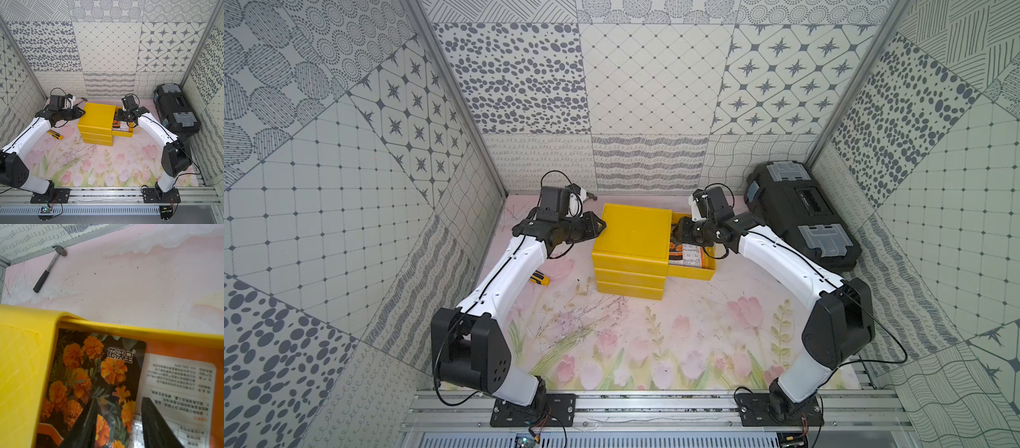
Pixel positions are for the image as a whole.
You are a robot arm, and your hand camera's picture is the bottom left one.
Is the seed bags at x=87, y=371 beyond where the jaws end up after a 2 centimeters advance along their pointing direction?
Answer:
Yes.
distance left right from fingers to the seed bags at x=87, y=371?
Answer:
Close to 0.031 meters to the left.
